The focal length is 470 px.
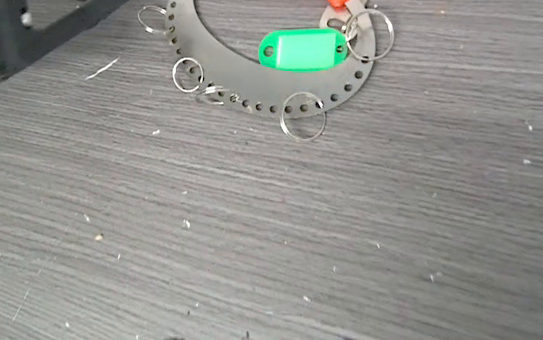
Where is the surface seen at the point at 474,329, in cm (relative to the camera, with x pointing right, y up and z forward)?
(7.8, -5.6, 19.6)

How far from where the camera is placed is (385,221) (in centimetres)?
21.6

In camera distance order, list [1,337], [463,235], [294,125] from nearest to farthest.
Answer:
[463,235] < [294,125] < [1,337]

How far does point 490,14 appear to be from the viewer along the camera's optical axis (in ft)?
0.732

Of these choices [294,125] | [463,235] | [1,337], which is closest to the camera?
[463,235]

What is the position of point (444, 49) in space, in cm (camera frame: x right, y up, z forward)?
(8.4, 5.6, 22.6)

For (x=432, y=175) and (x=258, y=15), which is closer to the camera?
(x=432, y=175)

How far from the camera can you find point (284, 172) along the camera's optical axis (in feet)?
0.773

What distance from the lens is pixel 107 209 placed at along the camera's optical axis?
0.261m

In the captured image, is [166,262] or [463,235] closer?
[463,235]

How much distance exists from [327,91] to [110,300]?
14.6 cm

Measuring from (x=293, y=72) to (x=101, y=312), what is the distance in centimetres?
14.9

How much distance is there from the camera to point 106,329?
0.800 feet

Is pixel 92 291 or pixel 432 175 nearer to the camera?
pixel 432 175

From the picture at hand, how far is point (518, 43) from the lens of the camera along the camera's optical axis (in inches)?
8.52

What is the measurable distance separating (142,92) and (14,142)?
9.1 centimetres

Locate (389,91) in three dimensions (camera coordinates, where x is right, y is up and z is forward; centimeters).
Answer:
(5.7, 3.7, 22.9)

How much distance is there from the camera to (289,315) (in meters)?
0.219

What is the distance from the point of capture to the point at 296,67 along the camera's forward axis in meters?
0.246

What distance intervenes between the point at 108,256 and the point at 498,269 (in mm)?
184

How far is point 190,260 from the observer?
0.239 metres

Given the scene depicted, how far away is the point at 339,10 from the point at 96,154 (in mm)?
157

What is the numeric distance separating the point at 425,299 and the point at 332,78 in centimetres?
10.3
